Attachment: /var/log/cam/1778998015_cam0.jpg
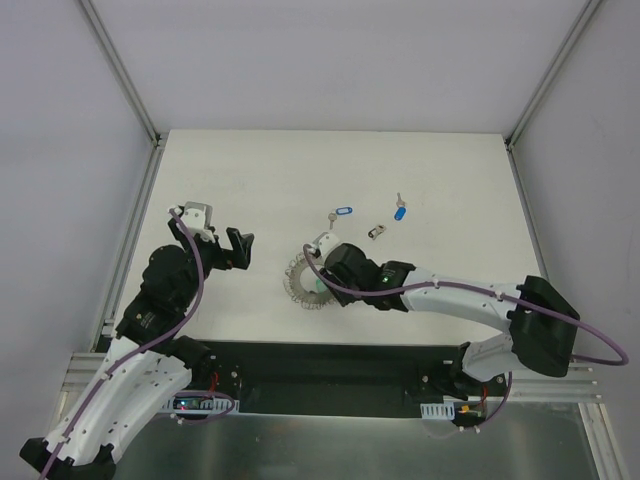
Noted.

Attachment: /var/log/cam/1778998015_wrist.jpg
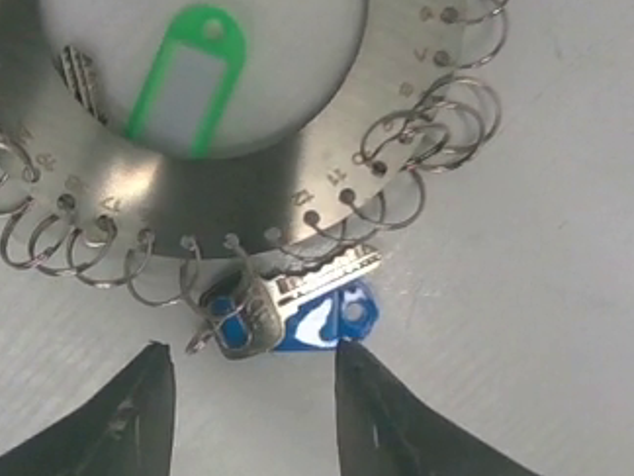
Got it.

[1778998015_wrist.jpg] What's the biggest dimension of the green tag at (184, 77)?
0.040 m
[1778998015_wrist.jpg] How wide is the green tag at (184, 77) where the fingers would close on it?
0.023 m
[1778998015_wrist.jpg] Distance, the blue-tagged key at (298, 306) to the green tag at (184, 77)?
0.070 m
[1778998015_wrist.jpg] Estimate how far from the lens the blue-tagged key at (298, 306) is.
0.218 m
